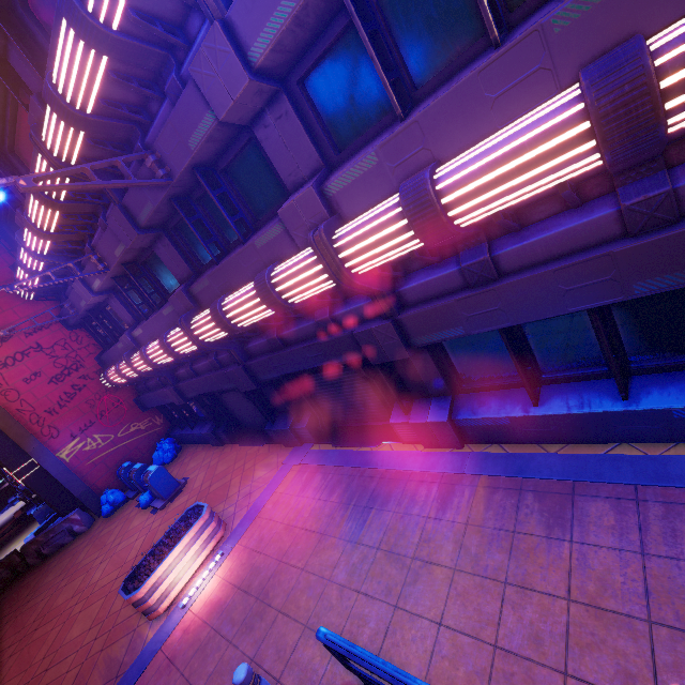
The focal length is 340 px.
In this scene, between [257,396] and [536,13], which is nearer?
[536,13]

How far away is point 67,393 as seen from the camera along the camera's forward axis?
47.2 ft

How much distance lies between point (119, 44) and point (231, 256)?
345 cm

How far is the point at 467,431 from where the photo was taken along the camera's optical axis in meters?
6.53

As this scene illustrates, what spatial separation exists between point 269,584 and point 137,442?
487 inches

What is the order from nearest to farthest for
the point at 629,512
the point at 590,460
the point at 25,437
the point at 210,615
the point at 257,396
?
1. the point at 629,512
2. the point at 590,460
3. the point at 210,615
4. the point at 257,396
5. the point at 25,437

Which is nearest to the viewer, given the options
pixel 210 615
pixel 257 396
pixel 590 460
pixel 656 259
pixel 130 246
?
pixel 656 259

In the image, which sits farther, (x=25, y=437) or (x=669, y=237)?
(x=25, y=437)

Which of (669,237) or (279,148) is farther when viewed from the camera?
(279,148)

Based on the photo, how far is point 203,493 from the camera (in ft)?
35.9

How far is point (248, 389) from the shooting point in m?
9.62

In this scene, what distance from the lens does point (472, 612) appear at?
430 centimetres

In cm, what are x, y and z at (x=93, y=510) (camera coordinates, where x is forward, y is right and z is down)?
(1409, -1023, 689)

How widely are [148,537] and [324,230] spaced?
11.0 meters

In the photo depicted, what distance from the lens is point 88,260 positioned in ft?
36.0

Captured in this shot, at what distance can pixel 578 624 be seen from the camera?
3693 millimetres

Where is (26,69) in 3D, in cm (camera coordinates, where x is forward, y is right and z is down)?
(748, -690, -597)

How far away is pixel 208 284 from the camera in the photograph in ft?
26.1

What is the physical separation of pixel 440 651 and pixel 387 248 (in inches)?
199

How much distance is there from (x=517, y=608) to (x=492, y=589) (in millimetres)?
345

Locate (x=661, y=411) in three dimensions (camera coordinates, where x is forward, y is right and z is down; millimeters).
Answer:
(4527, 4223, 913)

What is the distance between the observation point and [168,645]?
6496 mm

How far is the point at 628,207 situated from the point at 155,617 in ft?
35.0
